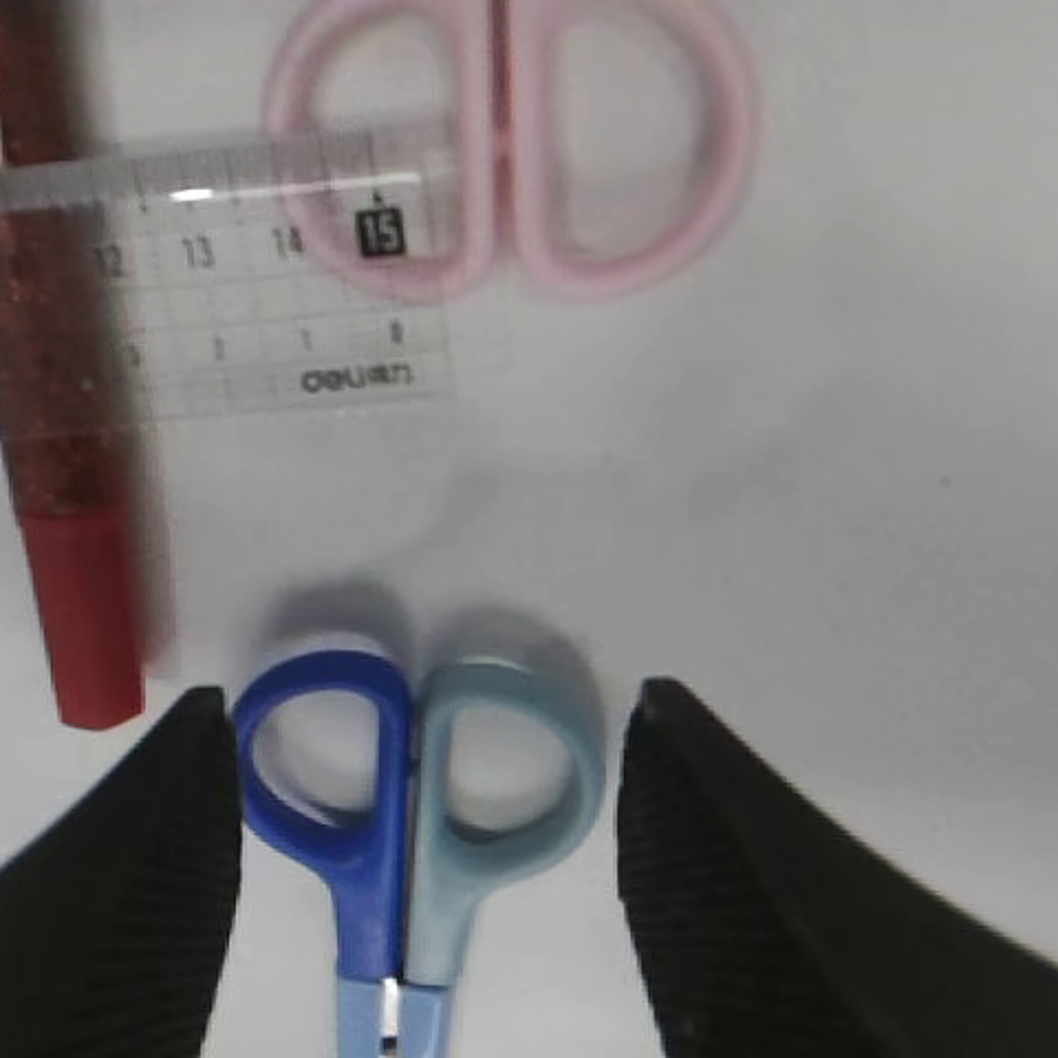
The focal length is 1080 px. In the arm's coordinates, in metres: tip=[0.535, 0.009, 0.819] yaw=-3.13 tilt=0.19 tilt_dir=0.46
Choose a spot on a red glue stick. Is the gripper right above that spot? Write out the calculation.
Red glue stick: at (42, 375)
Going straight down, the gripper lands at: (452, 582)
Offset right in the image ~ -0.047 m
Offset up in the image ~ 0.032 m
Image right, in the arm's axes = (cos(yaw), sin(yaw)) = (cos(-3.13), sin(-3.13)) = (-1.000, -0.012)
Image up, in the arm's axes = (-sin(yaw), cos(yaw)) = (0.012, -1.000)
Move = offset right * image right + offset up * image up = -0.047 * (-1.000, -0.012) + 0.032 * (0.012, -1.000) = (0.047, -0.031) m
Goal = tip + move = (0.535, 0.009) + (0.047, -0.031) = (0.582, -0.022) m
Length of the move = sqrt(0.047**2 + (-0.031)**2) = 0.056 m
Lined up (within 0.02 m)? 0.056 >= 0.02, so no
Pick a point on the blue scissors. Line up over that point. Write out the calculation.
Blue scissors: at (411, 781)
Going straight down, the gripper lands at: (452, 582)
Offset right in the image ~ -0.004 m
Offset up in the image ~ -0.030 m
Image right, in the arm's axes = (cos(yaw), sin(yaw)) = (cos(-3.13), sin(-3.13)) = (-1.000, -0.012)
Image up, in the arm's axes = (-sin(yaw), cos(yaw)) = (0.012, -1.000)
Move = offset right * image right + offset up * image up = -0.004 * (-1.000, -0.012) + (-0.030) * (0.012, -1.000) = (0.004, 0.030) m
Goal = tip + move = (0.535, 0.009) + (0.004, 0.030) = (0.539, 0.039) m
Length of the move = sqrt(0.004**2 + 0.030**2) = 0.030 m
Lined up before moving (within 0.02 m)? 0.030 >= 0.02, so no
